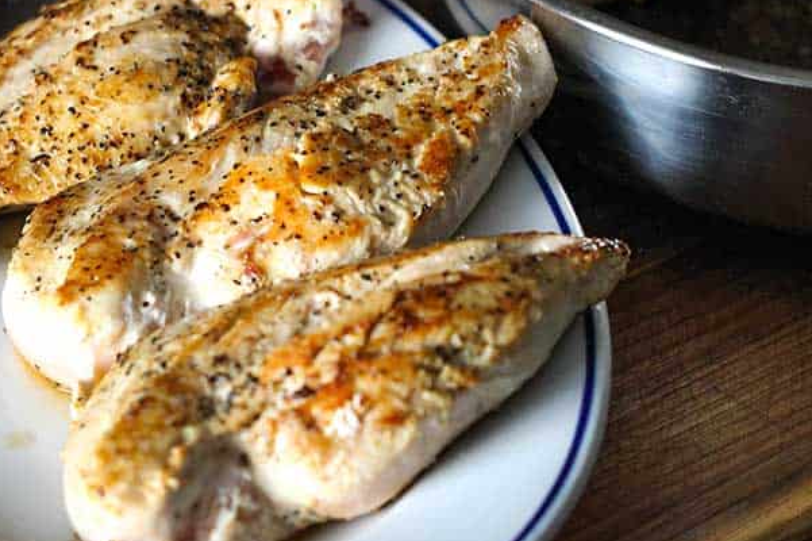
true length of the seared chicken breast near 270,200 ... 155 mm
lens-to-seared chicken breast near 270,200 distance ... 621 mm
